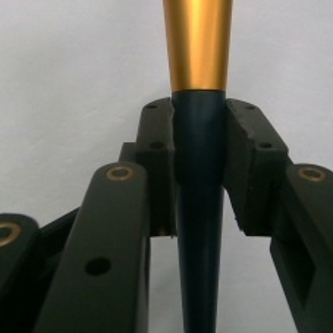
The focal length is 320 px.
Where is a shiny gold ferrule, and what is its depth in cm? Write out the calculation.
Pixel: (197, 31)
Opposite edges: (166, 36), (229, 36)
Apparent size = 229 - 166 = 63 px
Actual size: about 1.8 cm
Distance from the camera = focal length * actual size / apparent size = 320 * 1.8 / 63 = 9.1 cm
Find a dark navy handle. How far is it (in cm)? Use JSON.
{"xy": [200, 223], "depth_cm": 9.7}
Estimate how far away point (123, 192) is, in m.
0.068
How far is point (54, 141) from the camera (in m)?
0.167
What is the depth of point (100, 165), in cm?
16.6
